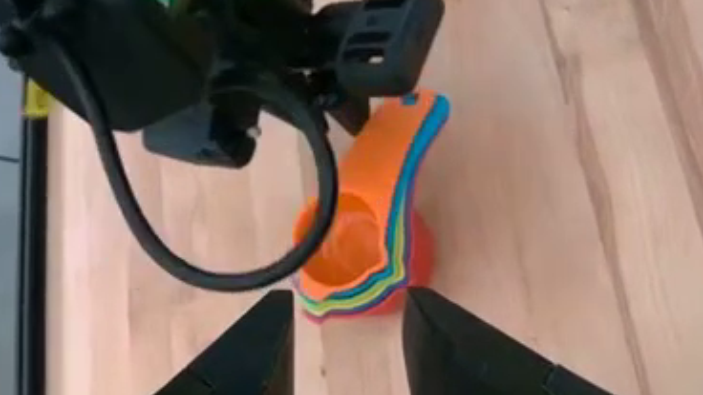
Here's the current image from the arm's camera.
Seen from the camera, the spot at (x=304, y=332) lies at a depth of 43.0 cm.
The distance from the camera to the spot at (x=249, y=254) comes out to 46.8 cm.
The spot at (x=308, y=21) lies at roughly 30.6 cm from the camera.
Measured from the camera, the spot at (x=237, y=226) is 47.9 cm away.
